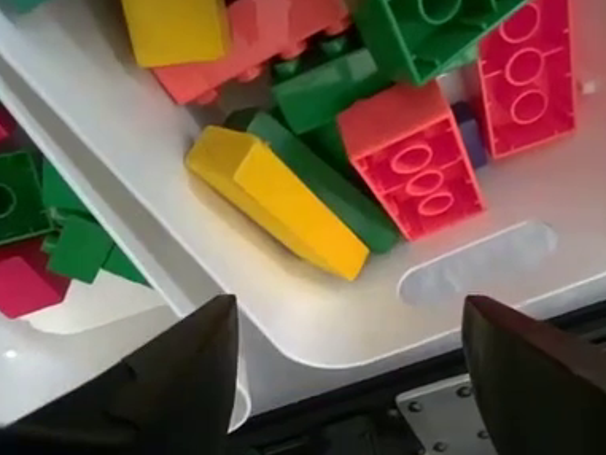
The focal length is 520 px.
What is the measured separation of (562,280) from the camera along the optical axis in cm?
16.7

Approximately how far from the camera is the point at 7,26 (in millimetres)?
110

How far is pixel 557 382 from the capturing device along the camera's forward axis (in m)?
0.072

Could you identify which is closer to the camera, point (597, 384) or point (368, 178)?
point (597, 384)

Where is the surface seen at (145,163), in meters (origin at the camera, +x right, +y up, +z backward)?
(-0.043, 0.017, -0.140)

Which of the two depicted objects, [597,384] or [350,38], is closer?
[597,384]

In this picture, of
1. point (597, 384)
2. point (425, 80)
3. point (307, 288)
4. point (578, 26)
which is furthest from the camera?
point (307, 288)

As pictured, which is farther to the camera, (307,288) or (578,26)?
(307,288)

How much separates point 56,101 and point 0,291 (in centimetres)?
13.3

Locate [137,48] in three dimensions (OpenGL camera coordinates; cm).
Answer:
(-4.5, 4.9, -14.2)

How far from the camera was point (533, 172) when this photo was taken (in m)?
0.193

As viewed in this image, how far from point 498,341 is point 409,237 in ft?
0.367

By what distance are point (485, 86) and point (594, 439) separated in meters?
0.142

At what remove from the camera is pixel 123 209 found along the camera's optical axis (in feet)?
0.459

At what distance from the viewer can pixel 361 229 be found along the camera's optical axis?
19.4cm

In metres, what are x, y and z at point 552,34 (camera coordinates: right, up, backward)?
(0.081, 0.063, -0.169)

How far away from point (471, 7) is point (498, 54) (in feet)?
0.138

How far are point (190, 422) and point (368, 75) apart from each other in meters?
0.125

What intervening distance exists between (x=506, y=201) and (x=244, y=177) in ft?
0.332

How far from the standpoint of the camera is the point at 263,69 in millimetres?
171

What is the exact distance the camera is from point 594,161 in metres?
0.177

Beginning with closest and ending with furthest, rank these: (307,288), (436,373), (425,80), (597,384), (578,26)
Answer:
(597,384) < (425,80) < (578,26) < (307,288) < (436,373)

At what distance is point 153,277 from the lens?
150mm
